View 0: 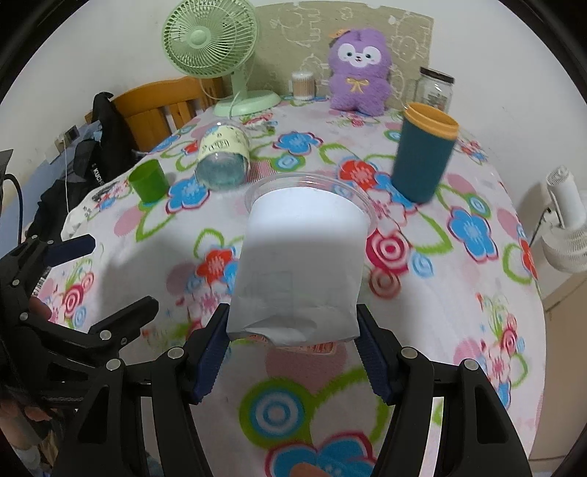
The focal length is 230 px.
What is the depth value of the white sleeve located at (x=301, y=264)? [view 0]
9.5 cm

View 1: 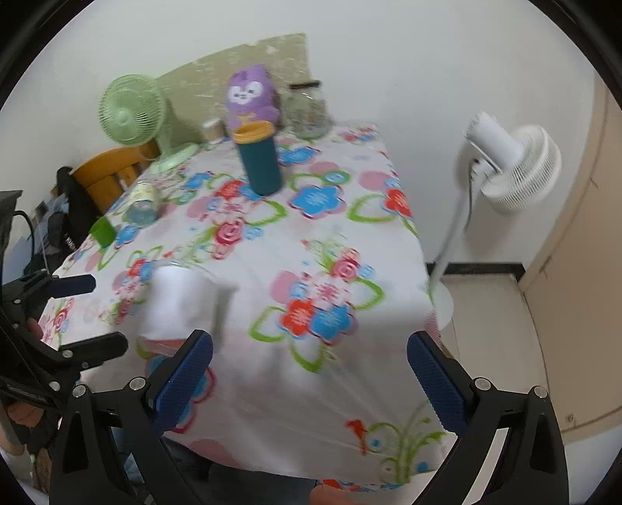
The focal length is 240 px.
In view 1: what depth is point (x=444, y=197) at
72.3 cm

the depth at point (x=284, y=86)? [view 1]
51.6 cm

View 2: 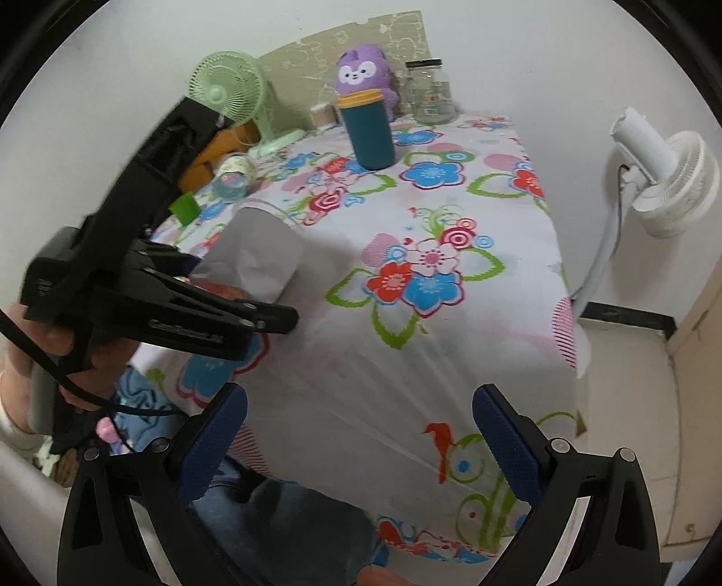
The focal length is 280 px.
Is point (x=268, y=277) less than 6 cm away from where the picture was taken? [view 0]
No

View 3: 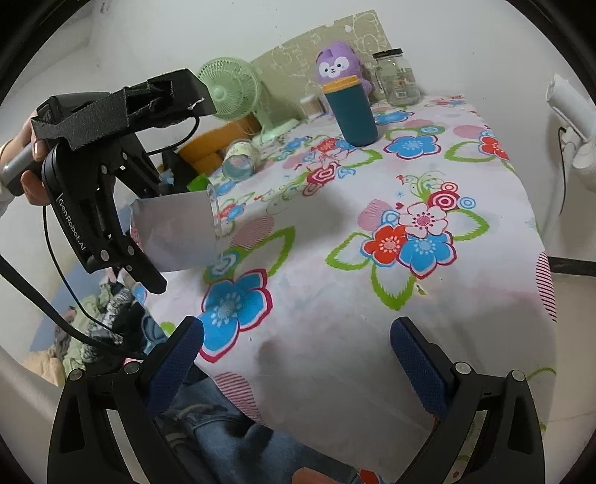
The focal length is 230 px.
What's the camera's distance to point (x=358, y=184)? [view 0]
25.9 cm

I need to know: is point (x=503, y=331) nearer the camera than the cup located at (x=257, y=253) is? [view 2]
Yes

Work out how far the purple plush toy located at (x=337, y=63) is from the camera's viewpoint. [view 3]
44.0 cm

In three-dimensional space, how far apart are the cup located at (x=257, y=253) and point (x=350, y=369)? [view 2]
10.1 cm

